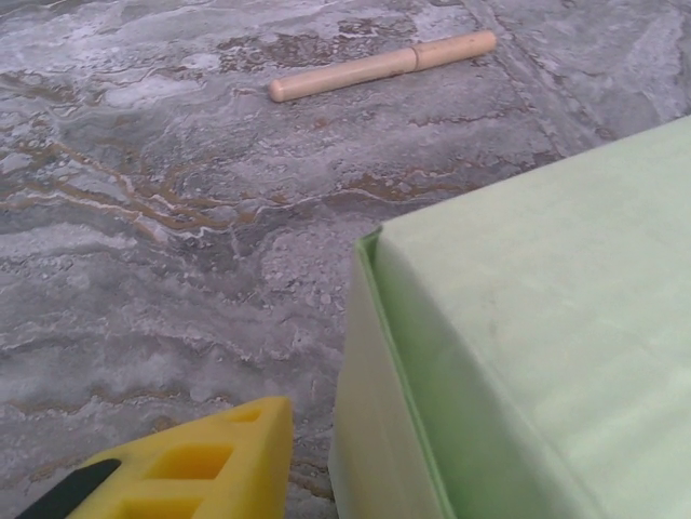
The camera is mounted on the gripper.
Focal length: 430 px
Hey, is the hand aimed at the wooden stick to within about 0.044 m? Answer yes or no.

no

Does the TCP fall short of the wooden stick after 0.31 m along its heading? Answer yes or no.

no

